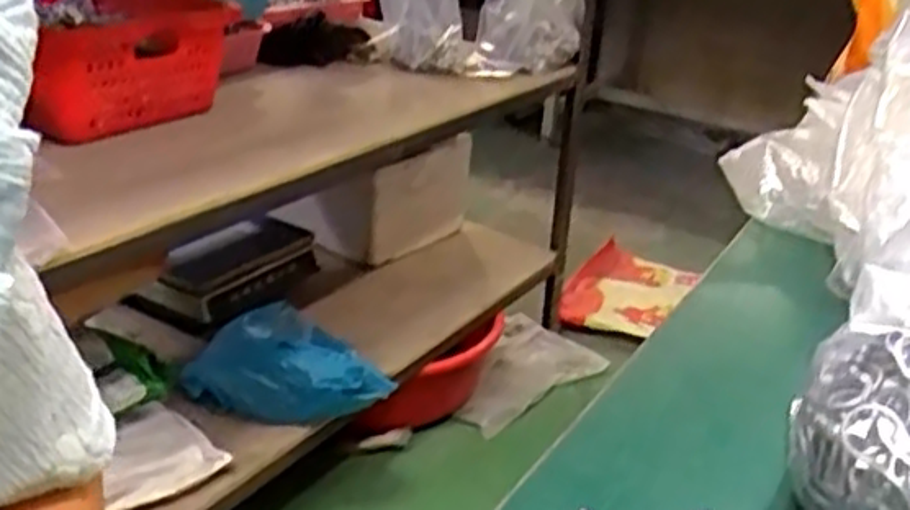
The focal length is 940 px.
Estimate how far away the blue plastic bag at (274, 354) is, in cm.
131.7
